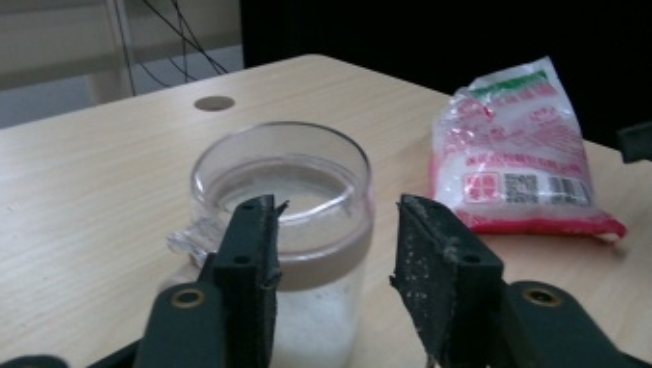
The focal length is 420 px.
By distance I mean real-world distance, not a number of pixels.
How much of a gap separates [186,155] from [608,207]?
0.376m

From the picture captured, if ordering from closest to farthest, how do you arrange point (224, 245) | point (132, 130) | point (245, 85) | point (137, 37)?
point (224, 245) < point (132, 130) < point (245, 85) < point (137, 37)

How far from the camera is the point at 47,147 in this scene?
392mm

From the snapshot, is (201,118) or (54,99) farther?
(54,99)

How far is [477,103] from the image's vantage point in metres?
0.382

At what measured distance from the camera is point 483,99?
1.343 feet

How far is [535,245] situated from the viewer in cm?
31.4

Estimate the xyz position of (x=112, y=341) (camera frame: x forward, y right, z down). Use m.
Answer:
(0.219, -0.116, 0.086)

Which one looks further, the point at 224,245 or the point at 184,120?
the point at 184,120

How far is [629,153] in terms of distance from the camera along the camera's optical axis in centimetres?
28.5

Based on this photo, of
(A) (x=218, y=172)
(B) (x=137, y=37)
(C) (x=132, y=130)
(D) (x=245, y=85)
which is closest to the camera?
(A) (x=218, y=172)

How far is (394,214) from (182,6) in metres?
1.475

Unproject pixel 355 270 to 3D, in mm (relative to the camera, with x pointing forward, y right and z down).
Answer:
(173, 12, 36)

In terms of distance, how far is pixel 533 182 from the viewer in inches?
11.69

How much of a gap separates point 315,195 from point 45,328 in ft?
0.559

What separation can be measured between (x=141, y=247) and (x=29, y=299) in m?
0.071

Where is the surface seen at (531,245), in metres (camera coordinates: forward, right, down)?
(0.313, 0.151, 0.046)

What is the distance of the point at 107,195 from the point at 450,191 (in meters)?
0.270

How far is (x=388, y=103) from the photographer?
1.764ft

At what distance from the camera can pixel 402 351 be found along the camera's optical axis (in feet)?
0.750

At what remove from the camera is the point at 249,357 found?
0.077 metres

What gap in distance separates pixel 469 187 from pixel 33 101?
1732 mm

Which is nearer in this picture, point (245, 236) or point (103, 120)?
point (245, 236)
